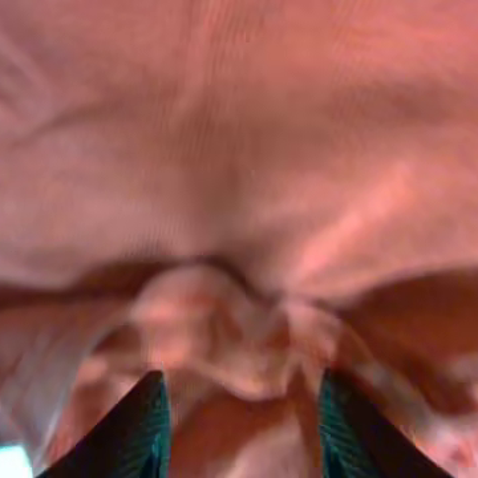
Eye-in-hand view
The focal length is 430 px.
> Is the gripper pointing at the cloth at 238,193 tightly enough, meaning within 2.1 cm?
no
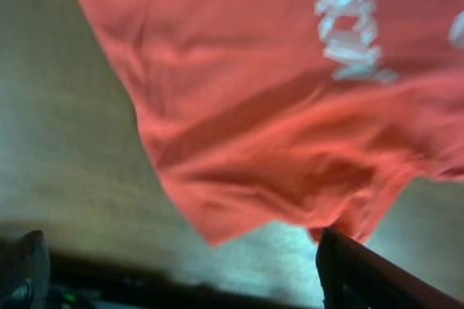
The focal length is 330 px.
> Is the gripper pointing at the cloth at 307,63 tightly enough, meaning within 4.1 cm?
no
